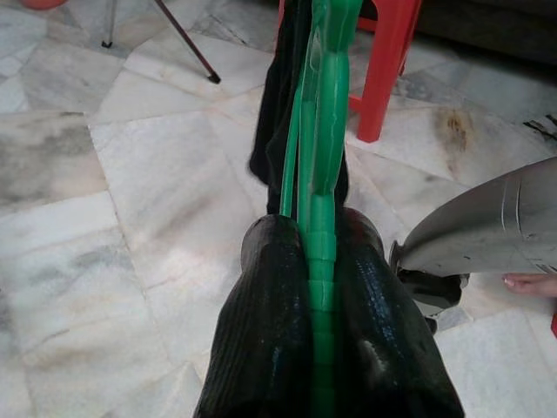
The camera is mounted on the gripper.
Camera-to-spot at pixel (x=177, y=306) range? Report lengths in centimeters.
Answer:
78.1
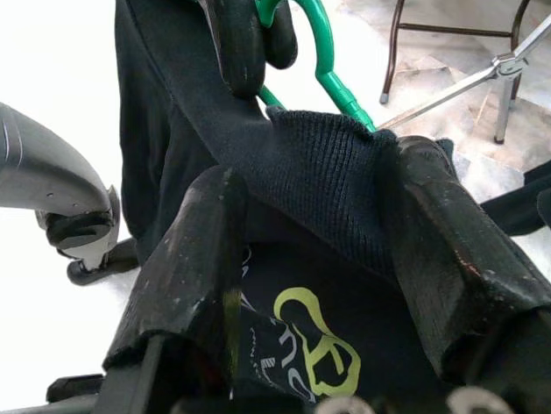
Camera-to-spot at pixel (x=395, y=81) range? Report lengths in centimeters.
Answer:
110.0
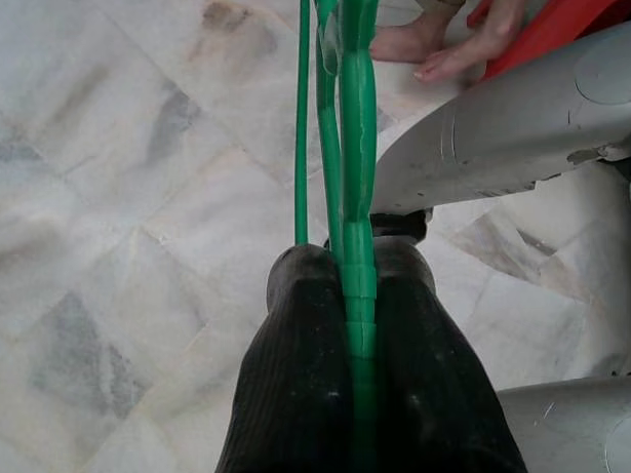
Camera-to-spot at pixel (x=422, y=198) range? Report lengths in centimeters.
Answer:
40.9
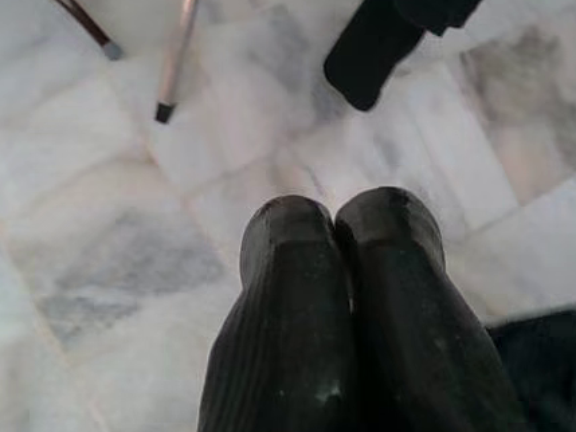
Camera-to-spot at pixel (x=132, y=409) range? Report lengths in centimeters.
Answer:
71.5
